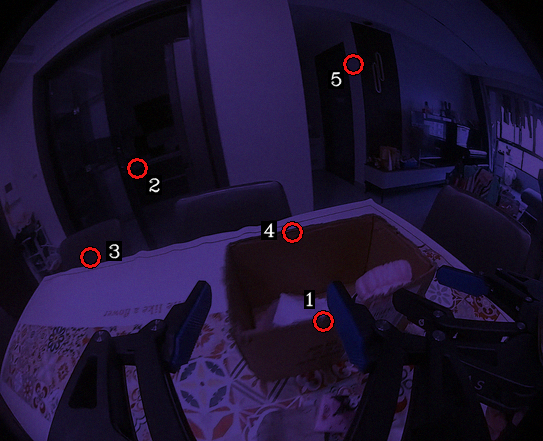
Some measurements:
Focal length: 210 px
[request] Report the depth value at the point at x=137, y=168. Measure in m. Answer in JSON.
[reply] {"value_m": 2.72}
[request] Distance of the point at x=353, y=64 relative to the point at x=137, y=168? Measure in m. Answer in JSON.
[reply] {"value_m": 3.40}
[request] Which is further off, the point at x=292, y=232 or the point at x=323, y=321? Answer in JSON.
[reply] {"value": "point at x=292, y=232"}
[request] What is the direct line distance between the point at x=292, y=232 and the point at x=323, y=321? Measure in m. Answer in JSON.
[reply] {"value_m": 0.15}
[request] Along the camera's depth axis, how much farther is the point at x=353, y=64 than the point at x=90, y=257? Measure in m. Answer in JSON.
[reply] {"value_m": 1.22}
